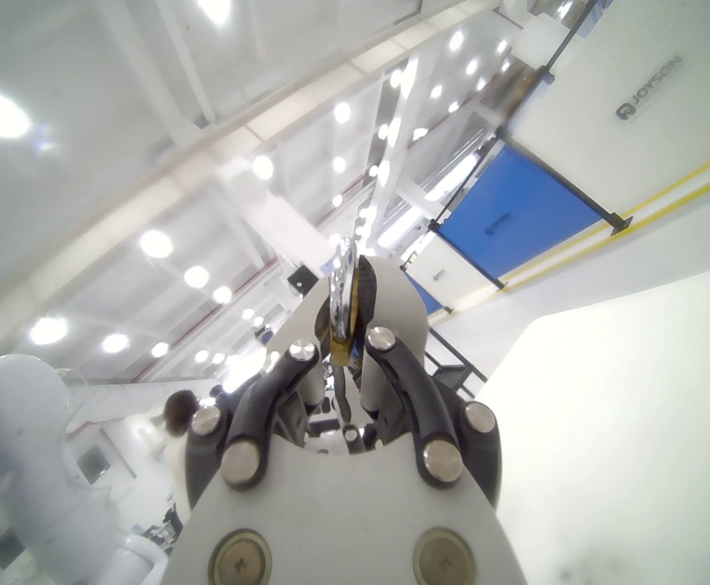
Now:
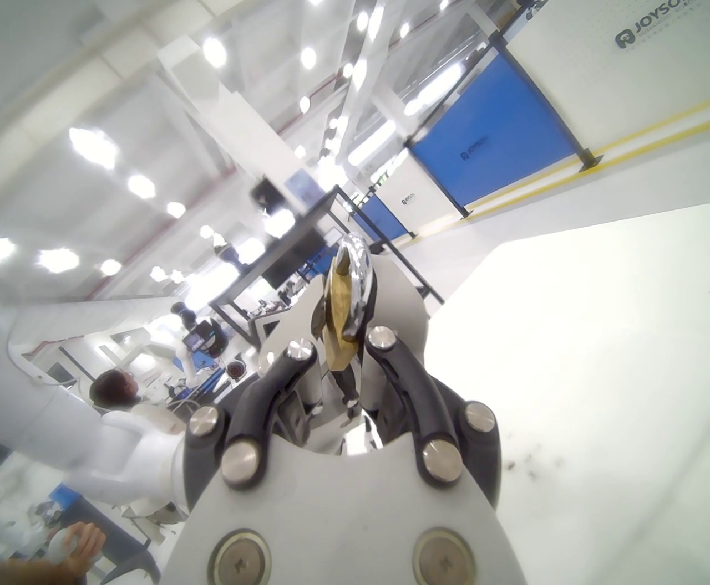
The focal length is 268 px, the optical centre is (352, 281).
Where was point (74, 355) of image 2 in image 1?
[112, 437]
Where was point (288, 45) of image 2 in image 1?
[322, 156]
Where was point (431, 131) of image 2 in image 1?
[454, 212]
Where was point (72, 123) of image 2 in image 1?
[143, 226]
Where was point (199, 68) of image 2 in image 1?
[250, 180]
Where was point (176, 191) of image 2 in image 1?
[225, 279]
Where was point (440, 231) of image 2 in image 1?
[476, 305]
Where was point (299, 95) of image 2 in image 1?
[333, 194]
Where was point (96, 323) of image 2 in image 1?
[138, 405]
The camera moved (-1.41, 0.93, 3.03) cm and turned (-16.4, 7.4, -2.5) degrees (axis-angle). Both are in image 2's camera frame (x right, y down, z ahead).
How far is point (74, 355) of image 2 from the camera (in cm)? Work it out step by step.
Match in image 1: (112, 437)
Lens distortion: too large to triangulate
Depth ≈ 483.5 cm
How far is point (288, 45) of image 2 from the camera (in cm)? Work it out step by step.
Match in image 1: (322, 156)
Lens distortion: too large to triangulate
Depth ≈ 397.9 cm
